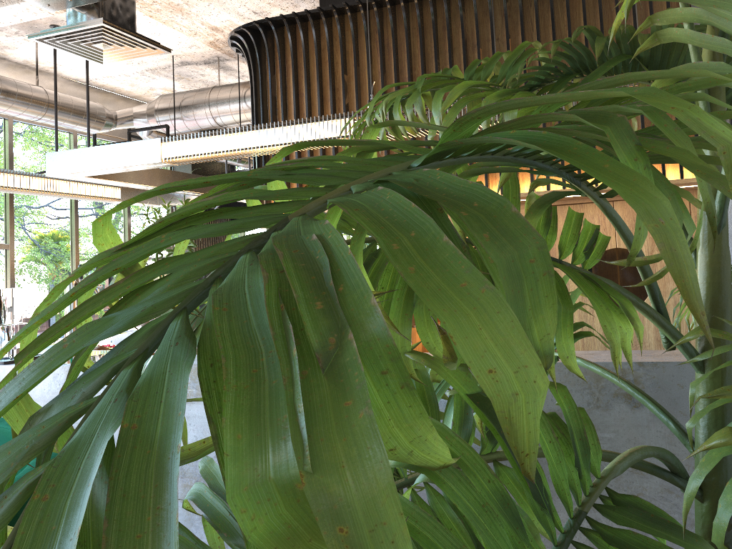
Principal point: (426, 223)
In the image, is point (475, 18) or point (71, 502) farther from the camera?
point (475, 18)

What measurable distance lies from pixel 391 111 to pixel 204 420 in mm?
1825

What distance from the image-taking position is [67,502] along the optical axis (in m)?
0.28

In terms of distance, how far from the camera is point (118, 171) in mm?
3977

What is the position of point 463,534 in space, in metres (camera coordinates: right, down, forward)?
(0.07, 0.58, 1.19)

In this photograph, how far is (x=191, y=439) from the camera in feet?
10.1

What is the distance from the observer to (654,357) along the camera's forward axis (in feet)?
8.41

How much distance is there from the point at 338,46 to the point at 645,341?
3038 millimetres

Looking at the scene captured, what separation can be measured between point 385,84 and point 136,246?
413 cm

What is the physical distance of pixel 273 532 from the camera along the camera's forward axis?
26 cm

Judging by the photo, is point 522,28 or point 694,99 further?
point 522,28

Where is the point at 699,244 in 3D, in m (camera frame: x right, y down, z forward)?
(0.61, 0.05, 1.42)

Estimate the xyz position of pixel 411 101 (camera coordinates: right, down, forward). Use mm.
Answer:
(-43, -342, 1783)

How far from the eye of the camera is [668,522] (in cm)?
96

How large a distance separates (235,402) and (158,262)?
0.77 feet

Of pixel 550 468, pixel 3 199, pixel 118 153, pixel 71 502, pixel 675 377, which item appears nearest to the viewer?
pixel 71 502

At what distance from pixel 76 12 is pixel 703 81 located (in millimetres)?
4376

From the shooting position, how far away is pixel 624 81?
24.8 inches

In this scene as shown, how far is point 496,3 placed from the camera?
4327 millimetres

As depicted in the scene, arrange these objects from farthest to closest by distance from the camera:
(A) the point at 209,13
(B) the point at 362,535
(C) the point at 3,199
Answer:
1. (C) the point at 3,199
2. (A) the point at 209,13
3. (B) the point at 362,535

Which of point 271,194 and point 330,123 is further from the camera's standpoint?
point 330,123

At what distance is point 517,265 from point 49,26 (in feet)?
26.4

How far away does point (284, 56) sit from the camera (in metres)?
4.80
